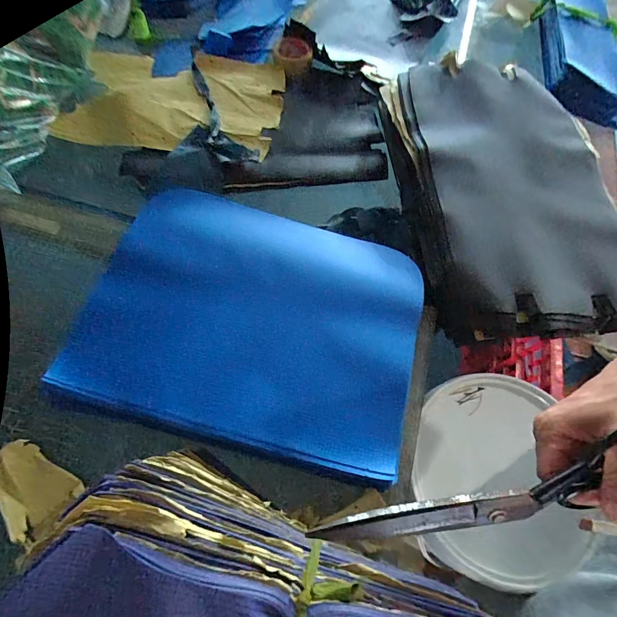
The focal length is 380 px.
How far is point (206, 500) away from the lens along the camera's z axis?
16.72 inches

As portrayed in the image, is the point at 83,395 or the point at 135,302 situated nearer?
the point at 83,395

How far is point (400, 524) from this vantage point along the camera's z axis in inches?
11.60

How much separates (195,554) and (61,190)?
72.7 centimetres

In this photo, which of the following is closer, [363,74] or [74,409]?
[74,409]

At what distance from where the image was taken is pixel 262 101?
2.819ft

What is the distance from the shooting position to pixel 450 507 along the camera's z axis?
29.9cm

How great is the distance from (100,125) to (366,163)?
55.8 cm

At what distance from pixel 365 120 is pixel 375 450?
703 millimetres

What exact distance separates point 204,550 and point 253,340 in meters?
0.31

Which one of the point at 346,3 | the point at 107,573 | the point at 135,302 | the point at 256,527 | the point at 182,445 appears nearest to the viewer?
the point at 107,573

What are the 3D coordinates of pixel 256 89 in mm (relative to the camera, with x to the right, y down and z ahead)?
(-119, -498, 861)

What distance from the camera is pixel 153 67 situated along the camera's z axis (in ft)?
3.04

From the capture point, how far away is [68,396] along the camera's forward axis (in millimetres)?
497

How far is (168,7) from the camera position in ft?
3.35

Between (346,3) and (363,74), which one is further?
(346,3)

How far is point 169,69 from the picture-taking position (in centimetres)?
97.2

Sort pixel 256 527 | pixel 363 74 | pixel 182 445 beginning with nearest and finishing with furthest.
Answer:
pixel 256 527
pixel 182 445
pixel 363 74

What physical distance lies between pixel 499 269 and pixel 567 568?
0.44m

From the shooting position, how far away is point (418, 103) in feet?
2.47

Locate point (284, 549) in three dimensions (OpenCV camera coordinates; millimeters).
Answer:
(-23, 236, 370)

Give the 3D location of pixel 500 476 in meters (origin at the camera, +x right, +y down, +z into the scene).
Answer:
(0.293, 0.256, 0.577)

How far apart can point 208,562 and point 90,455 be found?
26.1 centimetres
